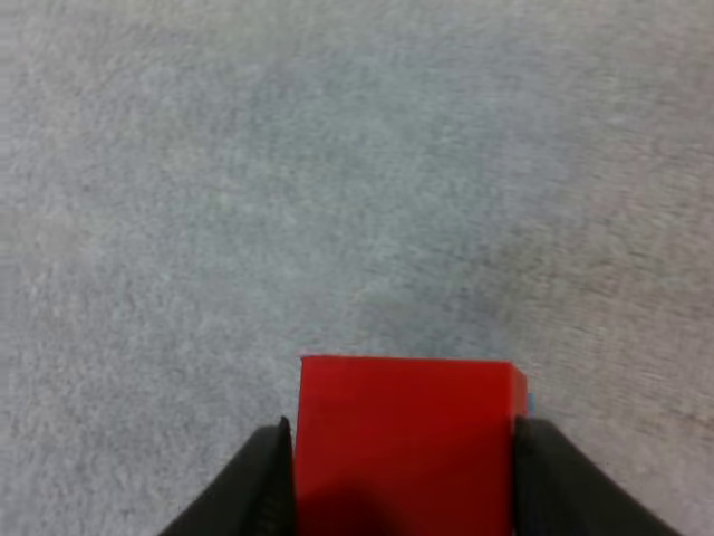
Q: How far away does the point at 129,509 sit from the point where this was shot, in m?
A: 0.258m, roughly.
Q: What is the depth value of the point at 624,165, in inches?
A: About 9.4in.
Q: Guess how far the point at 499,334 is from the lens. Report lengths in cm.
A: 23.8cm or so.
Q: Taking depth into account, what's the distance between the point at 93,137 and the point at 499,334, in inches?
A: They're about 7.5in apart.
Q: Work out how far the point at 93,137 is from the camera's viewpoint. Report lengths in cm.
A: Estimated at 29.4cm.
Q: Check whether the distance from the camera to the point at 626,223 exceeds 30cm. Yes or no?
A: No.
